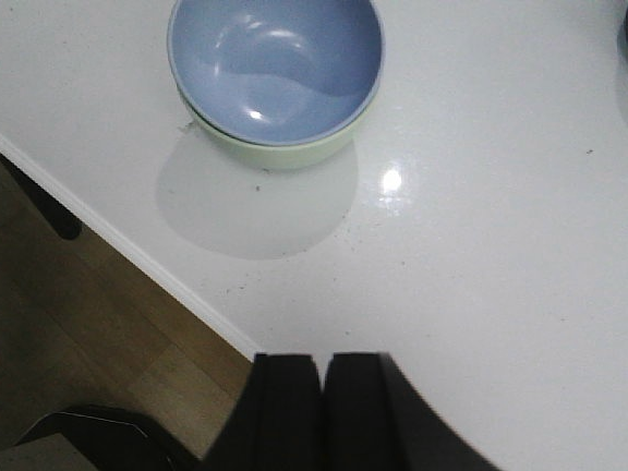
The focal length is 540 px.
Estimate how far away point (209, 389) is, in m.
1.101
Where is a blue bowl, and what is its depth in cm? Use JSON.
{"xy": [276, 71], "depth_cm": 39.1}
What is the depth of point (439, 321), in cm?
34.0
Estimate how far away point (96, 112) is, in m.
0.404
